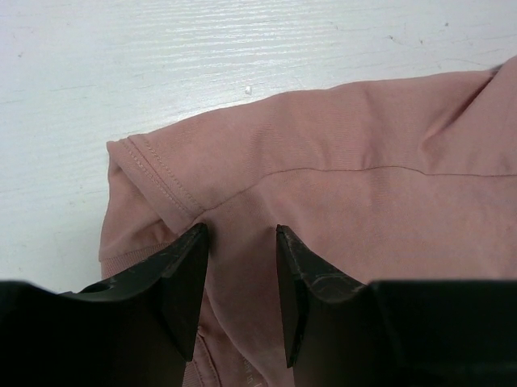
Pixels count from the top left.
* **the pink cloth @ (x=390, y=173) offset from gripper (L/R) (centimeters):** right 7.8
* **fingertips to the pink cloth along approach axis (centimeters):** 3.4
